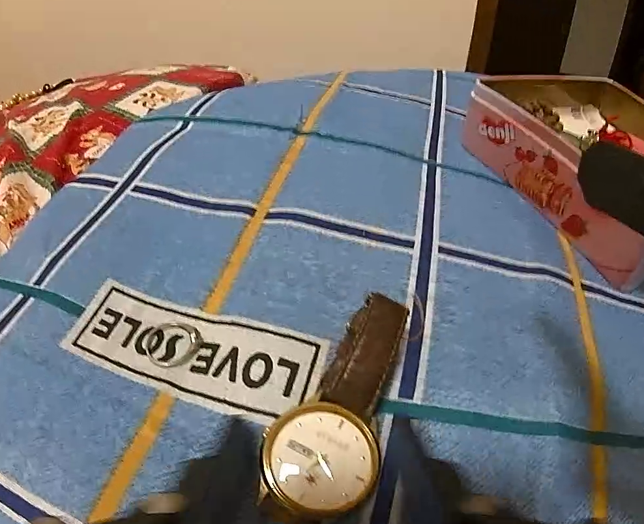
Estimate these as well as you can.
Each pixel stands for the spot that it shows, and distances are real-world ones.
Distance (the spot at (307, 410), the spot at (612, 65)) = 3421mm
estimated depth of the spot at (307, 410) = 103mm
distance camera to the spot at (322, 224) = 185mm
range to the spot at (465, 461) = 108mm
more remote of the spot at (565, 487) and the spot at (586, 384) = the spot at (586, 384)
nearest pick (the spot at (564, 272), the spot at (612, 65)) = the spot at (564, 272)
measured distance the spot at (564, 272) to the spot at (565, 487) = 106mm
